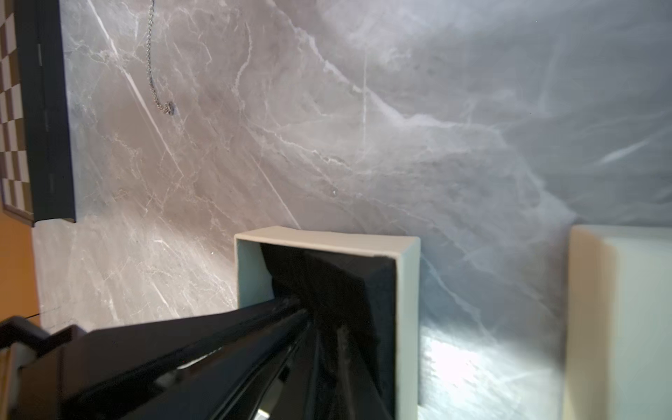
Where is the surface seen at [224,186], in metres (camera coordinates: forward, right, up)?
(0.170, -0.076, 0.013)

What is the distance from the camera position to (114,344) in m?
0.078

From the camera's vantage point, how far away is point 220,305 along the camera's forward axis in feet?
0.600

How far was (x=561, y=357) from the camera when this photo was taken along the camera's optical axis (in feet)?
0.287

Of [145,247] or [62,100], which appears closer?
[145,247]

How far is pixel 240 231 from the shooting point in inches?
6.51

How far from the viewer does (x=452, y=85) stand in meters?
0.098

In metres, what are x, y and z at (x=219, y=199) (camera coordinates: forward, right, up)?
(0.174, -0.081, 0.004)

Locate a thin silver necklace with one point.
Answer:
[150,65]

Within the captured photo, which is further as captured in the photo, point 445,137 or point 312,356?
point 445,137

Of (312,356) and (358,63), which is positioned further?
(358,63)

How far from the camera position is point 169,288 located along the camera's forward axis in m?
0.217

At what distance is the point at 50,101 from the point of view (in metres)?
0.290

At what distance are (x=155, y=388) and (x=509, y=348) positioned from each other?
135 millimetres

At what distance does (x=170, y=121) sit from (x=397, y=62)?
0.608 ft

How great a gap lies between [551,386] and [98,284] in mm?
434

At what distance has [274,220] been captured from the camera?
149mm

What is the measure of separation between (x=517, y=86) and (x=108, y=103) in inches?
13.70
